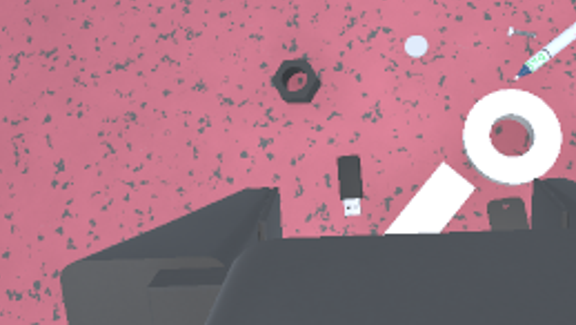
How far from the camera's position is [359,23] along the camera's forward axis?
41.1cm

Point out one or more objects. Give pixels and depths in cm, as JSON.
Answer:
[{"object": "nut", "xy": [288, 74], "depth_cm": 41.5}, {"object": "block", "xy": [432, 203], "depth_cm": 34.7}, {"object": "plug", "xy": [350, 183], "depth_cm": 38.9}, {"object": "key", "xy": [508, 214], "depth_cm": 35.5}, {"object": "coin", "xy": [416, 45], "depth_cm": 39.2}]

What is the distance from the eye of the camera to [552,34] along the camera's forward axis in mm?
363

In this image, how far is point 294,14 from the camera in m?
0.429

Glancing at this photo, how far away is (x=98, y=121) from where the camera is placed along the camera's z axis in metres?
0.468

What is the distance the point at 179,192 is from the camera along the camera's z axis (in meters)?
0.438
